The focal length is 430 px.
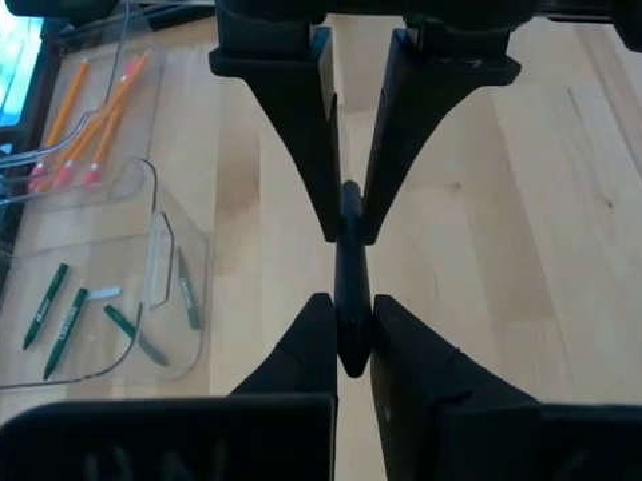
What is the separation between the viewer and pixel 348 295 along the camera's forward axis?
108 mm

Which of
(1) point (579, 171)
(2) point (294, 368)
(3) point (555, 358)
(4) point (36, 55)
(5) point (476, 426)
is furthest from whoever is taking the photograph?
(4) point (36, 55)

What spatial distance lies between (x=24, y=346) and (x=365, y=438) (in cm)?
33.7

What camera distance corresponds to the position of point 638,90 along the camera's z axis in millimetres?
388

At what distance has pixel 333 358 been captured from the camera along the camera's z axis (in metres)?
0.071

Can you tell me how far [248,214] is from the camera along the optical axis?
1.397ft

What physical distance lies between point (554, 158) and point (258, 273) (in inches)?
11.07

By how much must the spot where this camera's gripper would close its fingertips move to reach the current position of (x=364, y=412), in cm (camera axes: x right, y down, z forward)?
(2.3, 11.1, 22.0)

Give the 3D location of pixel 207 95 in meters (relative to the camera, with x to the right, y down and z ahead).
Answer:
(-0.132, -0.169, 0.505)

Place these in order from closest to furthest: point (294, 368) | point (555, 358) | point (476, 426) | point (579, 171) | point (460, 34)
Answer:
1. point (476, 426)
2. point (294, 368)
3. point (460, 34)
4. point (555, 358)
5. point (579, 171)

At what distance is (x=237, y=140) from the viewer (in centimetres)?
46.8

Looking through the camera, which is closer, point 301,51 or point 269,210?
point 301,51

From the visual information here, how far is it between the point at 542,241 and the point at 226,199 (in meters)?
0.292

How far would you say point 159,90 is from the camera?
0.528 m

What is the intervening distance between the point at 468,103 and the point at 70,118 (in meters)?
0.474

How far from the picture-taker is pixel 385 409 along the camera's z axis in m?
0.086

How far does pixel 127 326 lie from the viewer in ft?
1.318

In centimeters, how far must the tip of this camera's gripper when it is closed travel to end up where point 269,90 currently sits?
7.1

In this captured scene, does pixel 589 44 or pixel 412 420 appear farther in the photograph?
pixel 589 44

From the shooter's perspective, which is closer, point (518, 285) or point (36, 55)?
point (518, 285)

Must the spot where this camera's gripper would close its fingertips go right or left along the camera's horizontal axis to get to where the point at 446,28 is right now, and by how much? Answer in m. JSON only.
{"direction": "right", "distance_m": 0.023}

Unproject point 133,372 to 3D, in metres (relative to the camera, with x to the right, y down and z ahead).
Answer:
(-0.169, 0.118, 0.384)

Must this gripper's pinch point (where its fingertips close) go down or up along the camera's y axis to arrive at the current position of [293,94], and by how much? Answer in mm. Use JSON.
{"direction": "up", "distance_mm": 63}

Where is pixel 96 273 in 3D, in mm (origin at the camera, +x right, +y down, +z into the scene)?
(-228, 33, 437)

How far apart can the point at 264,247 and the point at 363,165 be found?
0.405 feet

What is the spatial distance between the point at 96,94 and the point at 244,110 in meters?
0.214

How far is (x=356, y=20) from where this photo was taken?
0.502 metres
